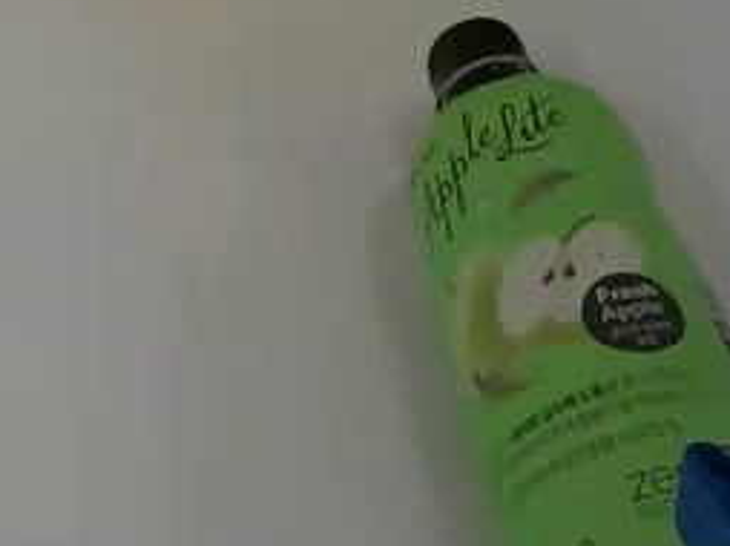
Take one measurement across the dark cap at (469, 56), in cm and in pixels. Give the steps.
Actual size ≈ 2.8 cm
Edges: (430, 73), (518, 37)
Size in pixels = √((518 - 430)² + (73 - 37)²) = 95 px
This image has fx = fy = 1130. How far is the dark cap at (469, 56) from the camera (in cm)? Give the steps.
Depth = focal length · actual size / size in pixels = 1130 · 2.8 / 95 = 33.3 cm
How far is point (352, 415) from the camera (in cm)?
30.2
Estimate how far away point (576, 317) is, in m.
0.245
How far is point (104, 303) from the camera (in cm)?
33.6
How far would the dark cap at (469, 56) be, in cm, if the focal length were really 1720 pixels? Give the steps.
Depth = focal length · actual size / size in pixels = 1720 · 2.8 / 95 = 50.7 cm
